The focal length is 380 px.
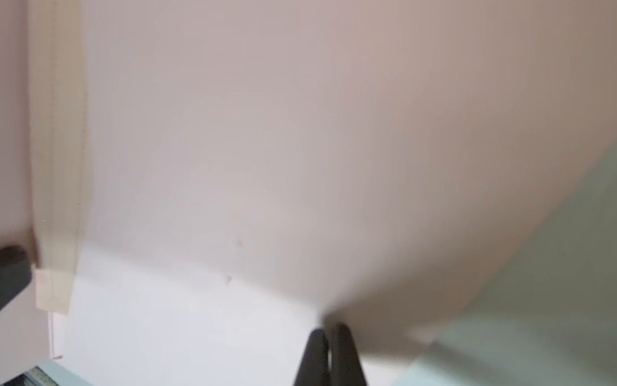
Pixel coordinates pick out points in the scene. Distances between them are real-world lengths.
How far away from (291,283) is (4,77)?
8.6cm

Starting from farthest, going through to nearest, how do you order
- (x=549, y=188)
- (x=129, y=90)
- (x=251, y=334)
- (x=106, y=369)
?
1. (x=106, y=369)
2. (x=251, y=334)
3. (x=129, y=90)
4. (x=549, y=188)

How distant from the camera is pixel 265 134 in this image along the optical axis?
0.078 metres

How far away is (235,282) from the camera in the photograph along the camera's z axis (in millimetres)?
110

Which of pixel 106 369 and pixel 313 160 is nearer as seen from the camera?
pixel 313 160

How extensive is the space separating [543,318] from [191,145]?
8.0 cm

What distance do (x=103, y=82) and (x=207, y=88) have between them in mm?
29

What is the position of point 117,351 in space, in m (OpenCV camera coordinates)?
(-0.072, 0.055, 0.156)

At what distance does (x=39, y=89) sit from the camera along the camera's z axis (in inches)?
3.78

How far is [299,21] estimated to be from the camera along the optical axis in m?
0.062

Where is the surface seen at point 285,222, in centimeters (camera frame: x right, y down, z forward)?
(-0.5, 0.6, 9.1)

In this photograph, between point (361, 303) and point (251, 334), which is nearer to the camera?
point (361, 303)

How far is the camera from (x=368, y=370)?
0.339ft

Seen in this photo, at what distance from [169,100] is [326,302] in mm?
59

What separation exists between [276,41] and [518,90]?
0.041 metres

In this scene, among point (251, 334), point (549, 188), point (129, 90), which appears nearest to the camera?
point (549, 188)

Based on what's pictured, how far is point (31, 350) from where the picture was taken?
0.172 meters

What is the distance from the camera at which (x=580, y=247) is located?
6.6 centimetres

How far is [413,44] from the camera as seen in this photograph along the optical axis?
58 mm

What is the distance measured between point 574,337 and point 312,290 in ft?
0.182

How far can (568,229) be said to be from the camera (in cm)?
6.6

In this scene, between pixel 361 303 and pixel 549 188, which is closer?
pixel 549 188

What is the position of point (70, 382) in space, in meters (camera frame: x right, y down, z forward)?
(-0.127, 0.092, 0.224)
